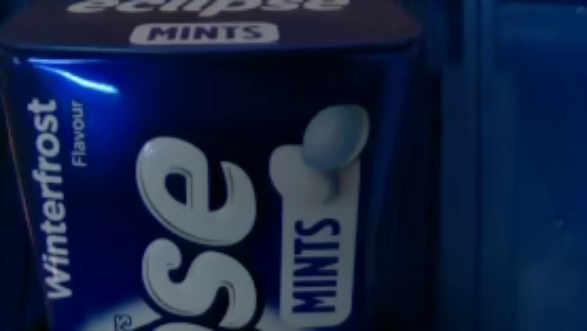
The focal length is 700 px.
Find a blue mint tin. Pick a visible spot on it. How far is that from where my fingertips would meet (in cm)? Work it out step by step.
Where the fingertips would meet: at (235, 305), depth ~ 9.9 cm
Blue mint tin: at (208, 234), depth ~ 6.2 cm
Ahead = object depth - fingertip depth = 6.2 - 9.9 = -3.7 cm
Right of the fingertips ~ -0.3 cm
Down from the fingertips ~ -1.8 cm
Straight-line distance = sqrt(ahead**2 + right**2 + down**2) = sqrt((-3.7)**2 + (-0.3)**2 + (-1.8)**2) = 4.1 cm
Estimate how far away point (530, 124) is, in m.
0.210
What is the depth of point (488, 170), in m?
0.130
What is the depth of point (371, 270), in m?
0.065
